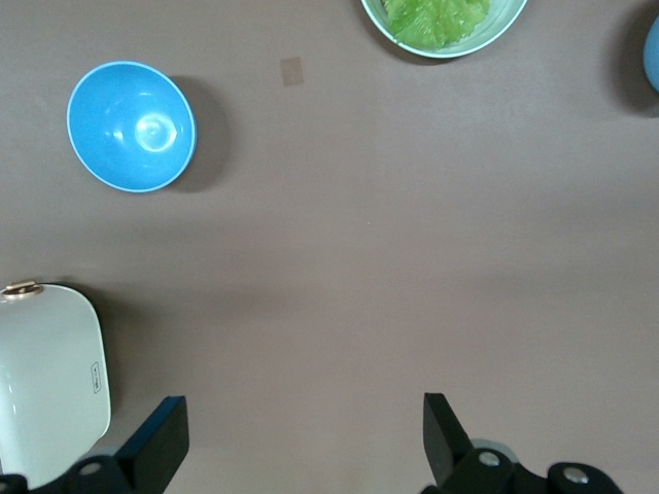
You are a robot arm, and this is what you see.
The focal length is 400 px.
How far forward until the jaws are level with the blue bowl at (129, 115)?

12.3 inches.

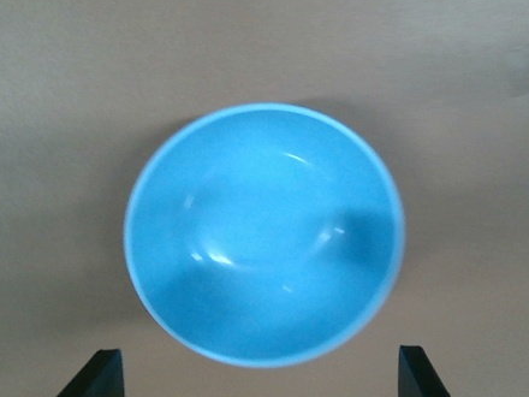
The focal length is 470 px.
How far forward until the jaws are level with the blue bowl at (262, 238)?

4.2 inches.

